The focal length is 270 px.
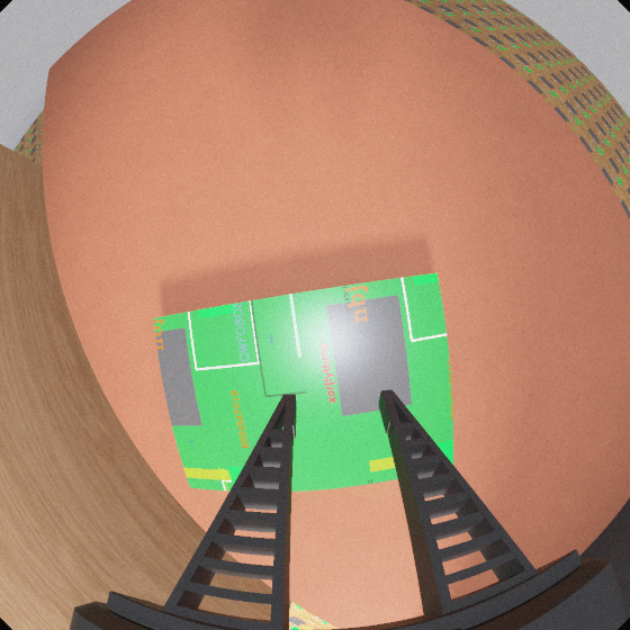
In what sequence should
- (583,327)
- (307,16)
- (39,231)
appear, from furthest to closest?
1. (39,231)
2. (307,16)
3. (583,327)

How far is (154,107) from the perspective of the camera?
223mm

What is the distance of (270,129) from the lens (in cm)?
20.8

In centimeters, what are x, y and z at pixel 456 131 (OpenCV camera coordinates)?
(13.6, -17.7, 19.5)

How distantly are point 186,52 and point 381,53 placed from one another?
27.4 centimetres

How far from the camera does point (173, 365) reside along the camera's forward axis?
0.192 metres

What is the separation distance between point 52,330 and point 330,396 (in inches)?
28.24

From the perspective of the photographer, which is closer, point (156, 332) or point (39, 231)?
point (156, 332)

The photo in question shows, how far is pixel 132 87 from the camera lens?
0.758ft

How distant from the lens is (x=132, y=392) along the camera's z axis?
209mm

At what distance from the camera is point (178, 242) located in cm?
21.0

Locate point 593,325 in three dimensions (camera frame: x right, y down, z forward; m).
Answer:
(0.291, 0.011, 0.177)

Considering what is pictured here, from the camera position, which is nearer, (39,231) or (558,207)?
(558,207)

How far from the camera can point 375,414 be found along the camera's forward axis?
180 millimetres

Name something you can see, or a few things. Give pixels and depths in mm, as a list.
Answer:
- book (315, 363): 184 mm

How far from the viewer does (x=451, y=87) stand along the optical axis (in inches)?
7.76

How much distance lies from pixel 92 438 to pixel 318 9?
0.889 metres

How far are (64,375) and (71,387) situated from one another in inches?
1.34
